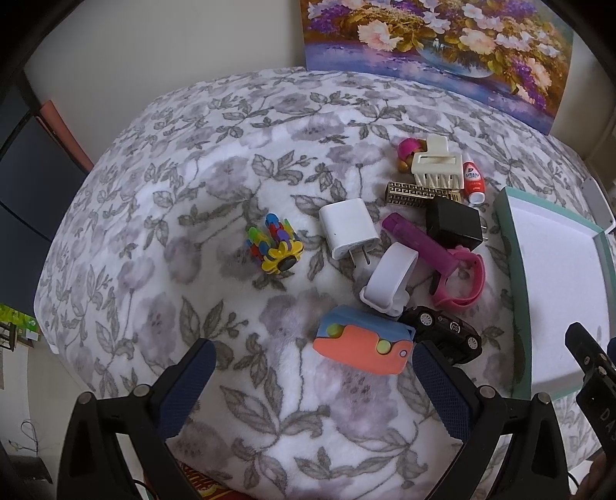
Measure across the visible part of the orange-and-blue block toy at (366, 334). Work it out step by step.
Actual span ≈ 4.1 cm
Edges: (355, 368), (373, 314)
Span in pixels = sqrt((373 - 355)^2 + (368 - 314)^2) = 57 px
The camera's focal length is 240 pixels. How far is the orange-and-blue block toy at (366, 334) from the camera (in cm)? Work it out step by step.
Depth = focal length * actual span / span in pixels = 240 * 4.1 / 57 = 17.3 cm
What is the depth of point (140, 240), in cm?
24.3
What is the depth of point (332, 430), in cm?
15.4
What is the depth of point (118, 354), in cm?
19.0
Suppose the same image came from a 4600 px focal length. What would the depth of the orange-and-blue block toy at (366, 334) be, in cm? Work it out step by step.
Depth = focal length * actual span / span in pixels = 4600 * 4.1 / 57 = 330.9 cm
